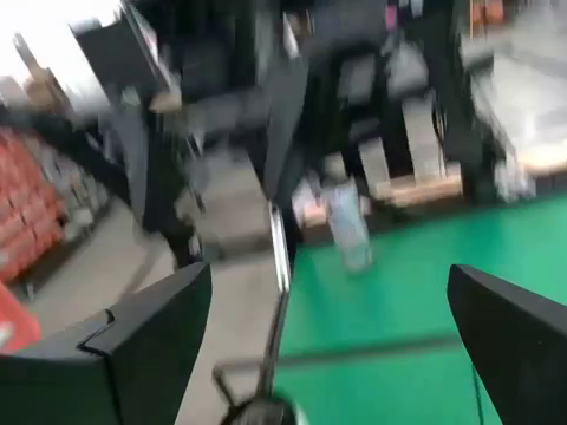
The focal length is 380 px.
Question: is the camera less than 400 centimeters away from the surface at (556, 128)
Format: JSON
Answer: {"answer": true}

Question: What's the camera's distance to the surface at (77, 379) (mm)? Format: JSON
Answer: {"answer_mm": 52}

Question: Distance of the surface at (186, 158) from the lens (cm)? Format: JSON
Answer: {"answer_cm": 23.0}

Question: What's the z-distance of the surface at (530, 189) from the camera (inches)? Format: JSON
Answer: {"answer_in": 26.3}

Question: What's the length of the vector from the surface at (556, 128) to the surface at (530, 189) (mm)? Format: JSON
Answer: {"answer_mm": 2615}

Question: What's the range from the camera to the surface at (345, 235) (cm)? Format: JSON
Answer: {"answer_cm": 61.5}

